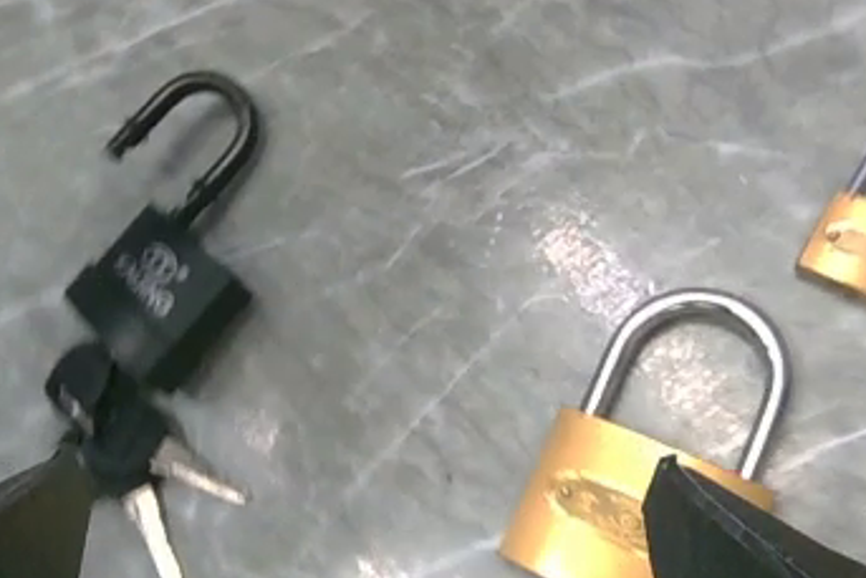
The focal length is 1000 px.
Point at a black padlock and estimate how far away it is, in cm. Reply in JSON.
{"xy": [157, 299], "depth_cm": 34.1}
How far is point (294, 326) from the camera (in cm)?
35.3
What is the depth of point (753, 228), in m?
0.309
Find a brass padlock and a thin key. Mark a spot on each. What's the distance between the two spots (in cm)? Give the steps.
Brass padlock: pixel (576, 533), depth ≈ 29.0 cm
Thin key: pixel (140, 506), depth ≈ 35.5 cm
Offset across the image ≈ 14.4 cm
Depth offset = 35.5 - 29.0 = 6.5 cm
Straight-line distance = √(offset across the image² + depth offset²) = √(14.4² + 6.5²) = 15.8 cm
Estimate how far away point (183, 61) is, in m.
0.393
